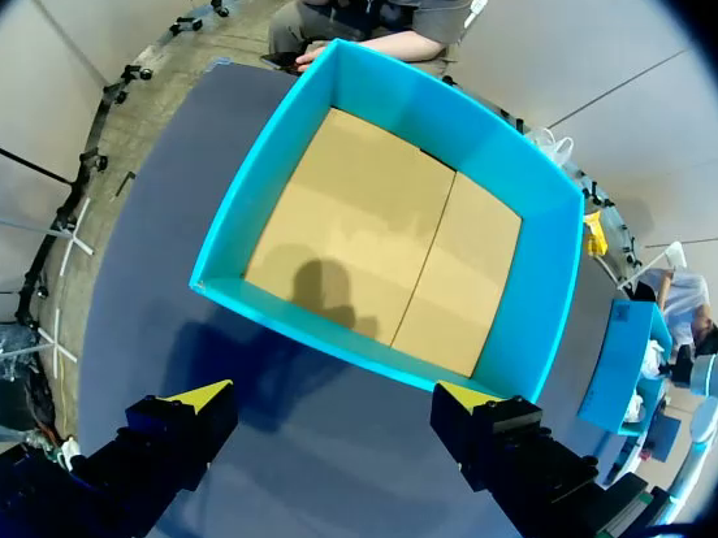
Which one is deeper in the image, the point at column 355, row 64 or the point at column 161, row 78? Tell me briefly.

Looks like the point at column 161, row 78.

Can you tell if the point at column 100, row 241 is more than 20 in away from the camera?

Yes

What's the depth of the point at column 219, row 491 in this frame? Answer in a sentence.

The camera is 11.6 in from the point at column 219, row 491.

